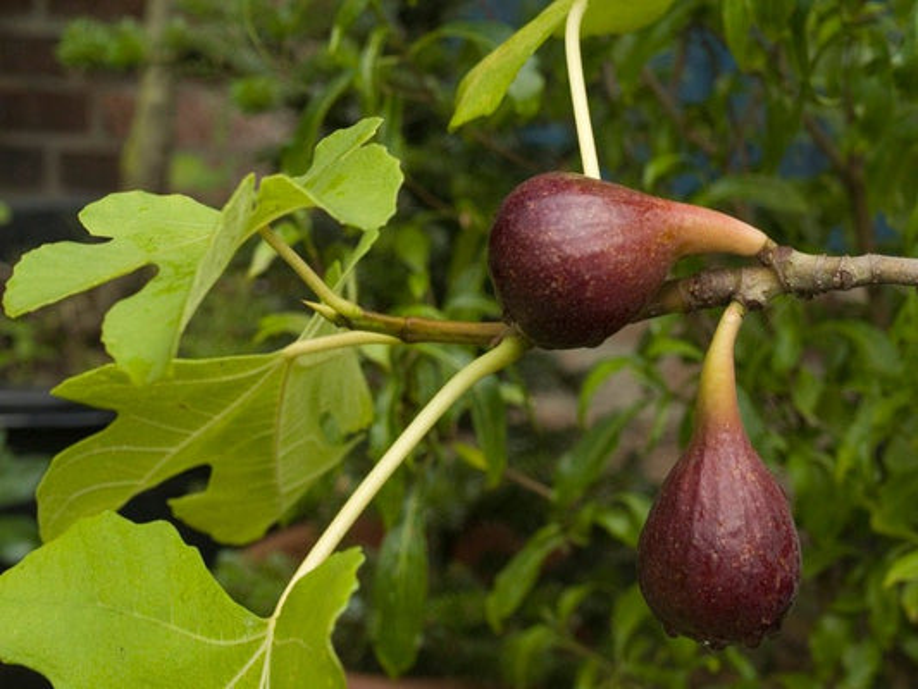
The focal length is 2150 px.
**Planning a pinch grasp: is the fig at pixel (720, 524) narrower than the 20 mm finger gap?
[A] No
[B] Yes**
[A] No

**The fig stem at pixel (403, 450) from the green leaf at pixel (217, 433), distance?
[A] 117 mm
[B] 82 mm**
[A] 117 mm

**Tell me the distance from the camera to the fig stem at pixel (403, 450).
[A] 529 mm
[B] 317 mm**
[A] 529 mm

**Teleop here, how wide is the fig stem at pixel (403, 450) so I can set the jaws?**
4 mm

